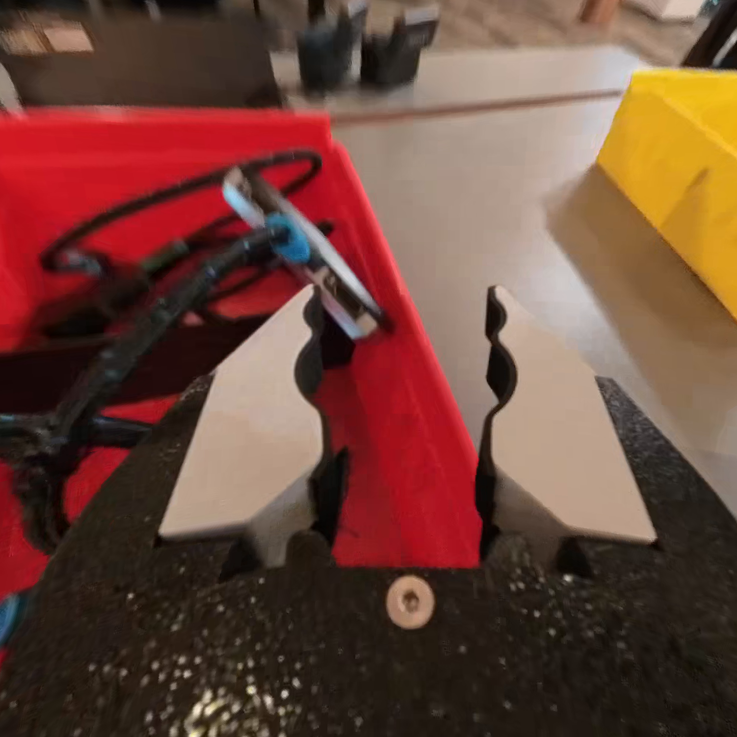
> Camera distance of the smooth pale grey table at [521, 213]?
0.384 m.
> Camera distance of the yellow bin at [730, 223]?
0.314 m.
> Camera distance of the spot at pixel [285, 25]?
2.141 m.
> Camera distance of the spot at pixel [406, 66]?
0.467 m.
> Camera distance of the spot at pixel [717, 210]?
0.321 m.
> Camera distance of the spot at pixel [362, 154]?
0.409 m.
